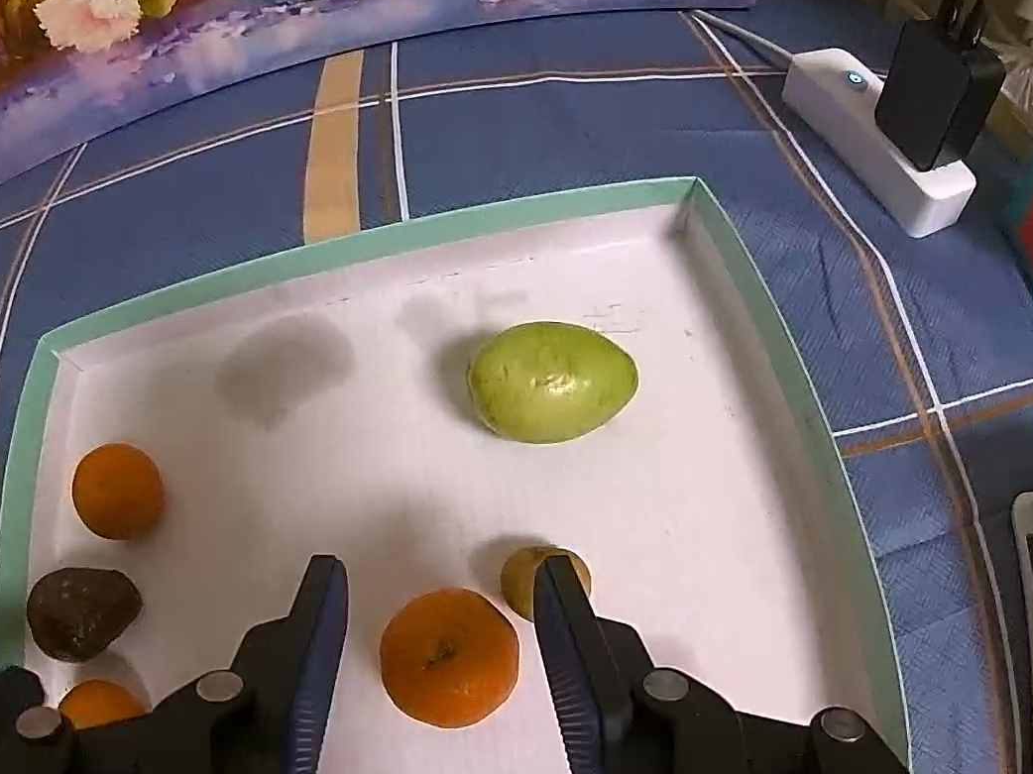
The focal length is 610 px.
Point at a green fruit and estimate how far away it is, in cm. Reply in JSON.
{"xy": [551, 381], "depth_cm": 17.7}
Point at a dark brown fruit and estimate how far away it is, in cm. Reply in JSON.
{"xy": [80, 613], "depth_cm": 17.4}
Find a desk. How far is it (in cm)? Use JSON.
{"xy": [784, 151], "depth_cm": 24.8}
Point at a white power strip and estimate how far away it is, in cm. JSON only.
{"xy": [873, 143], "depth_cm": 21.6}
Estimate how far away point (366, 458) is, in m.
0.212
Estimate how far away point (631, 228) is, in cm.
22.9
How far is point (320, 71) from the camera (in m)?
0.336
